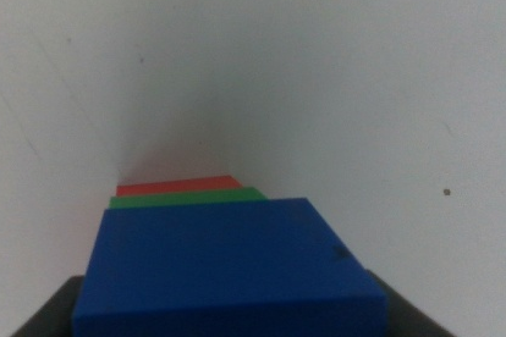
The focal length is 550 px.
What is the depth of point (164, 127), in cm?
23.3
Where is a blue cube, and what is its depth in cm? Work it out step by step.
Location: (232, 302)
Opposite edges: (80, 296), (384, 296)
Size in pixels = 384 - 80 = 304 px
Real size ≈ 5.5 cm
Depth = focal length × real size / size in pixels = 550 × 5.5 / 304 = 10.0 cm
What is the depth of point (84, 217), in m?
0.236
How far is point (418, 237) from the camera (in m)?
0.252
